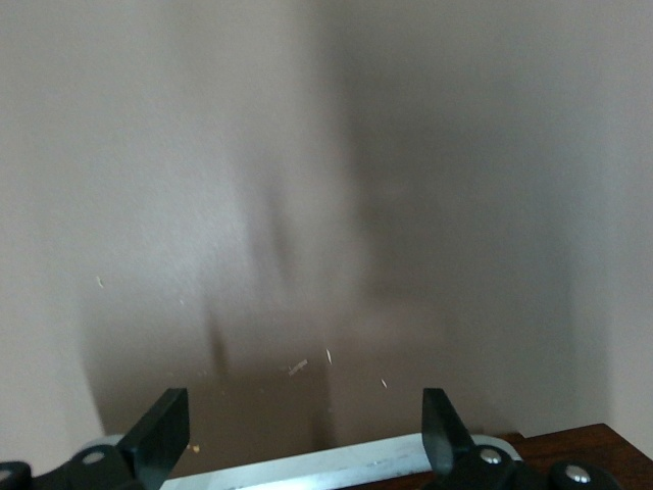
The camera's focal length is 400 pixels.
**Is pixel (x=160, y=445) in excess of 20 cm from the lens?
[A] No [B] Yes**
[A] No

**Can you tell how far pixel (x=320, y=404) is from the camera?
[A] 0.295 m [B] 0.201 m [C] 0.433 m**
[A] 0.295 m

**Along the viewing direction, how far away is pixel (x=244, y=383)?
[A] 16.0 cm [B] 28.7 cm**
[B] 28.7 cm

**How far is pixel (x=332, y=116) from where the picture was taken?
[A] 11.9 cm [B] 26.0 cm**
[B] 26.0 cm

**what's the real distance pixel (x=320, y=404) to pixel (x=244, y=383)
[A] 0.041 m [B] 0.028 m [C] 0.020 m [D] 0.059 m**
[D] 0.059 m

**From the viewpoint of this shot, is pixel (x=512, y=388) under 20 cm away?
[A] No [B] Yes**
[A] No

